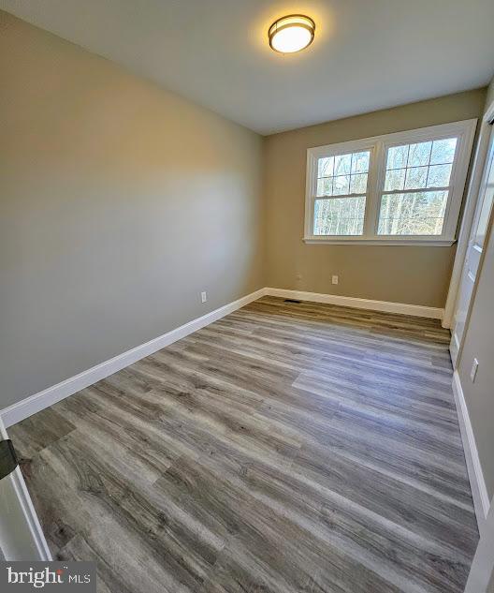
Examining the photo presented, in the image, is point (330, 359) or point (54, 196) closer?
point (54, 196)

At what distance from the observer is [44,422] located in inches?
69.8

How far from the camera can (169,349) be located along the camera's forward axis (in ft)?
8.96

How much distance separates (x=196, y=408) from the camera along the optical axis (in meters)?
1.86

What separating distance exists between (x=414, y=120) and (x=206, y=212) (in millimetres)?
2601

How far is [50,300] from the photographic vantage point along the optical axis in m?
1.89

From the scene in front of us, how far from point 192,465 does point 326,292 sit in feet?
10.4

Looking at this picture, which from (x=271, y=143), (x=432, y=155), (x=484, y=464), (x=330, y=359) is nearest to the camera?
(x=484, y=464)

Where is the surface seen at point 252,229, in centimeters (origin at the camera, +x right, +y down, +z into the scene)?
(8, -104, 400)

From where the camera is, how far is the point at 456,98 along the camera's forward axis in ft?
8.98

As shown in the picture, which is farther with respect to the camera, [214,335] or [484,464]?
[214,335]

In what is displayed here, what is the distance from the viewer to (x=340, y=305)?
3898mm

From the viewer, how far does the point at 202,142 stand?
292 cm

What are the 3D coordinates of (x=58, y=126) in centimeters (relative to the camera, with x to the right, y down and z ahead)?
(-131, -118, 180)

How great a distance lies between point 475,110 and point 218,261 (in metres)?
3.20

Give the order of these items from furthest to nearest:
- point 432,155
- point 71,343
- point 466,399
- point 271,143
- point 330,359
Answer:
point 271,143
point 432,155
point 330,359
point 71,343
point 466,399

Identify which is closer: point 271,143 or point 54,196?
point 54,196

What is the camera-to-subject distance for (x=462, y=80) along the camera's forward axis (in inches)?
96.3

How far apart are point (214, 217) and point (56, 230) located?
177 centimetres

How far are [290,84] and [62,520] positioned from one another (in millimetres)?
3503

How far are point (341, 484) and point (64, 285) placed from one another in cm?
221

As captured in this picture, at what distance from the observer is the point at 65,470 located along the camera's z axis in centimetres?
142

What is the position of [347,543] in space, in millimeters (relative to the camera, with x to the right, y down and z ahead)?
(415, 1018, 1070)
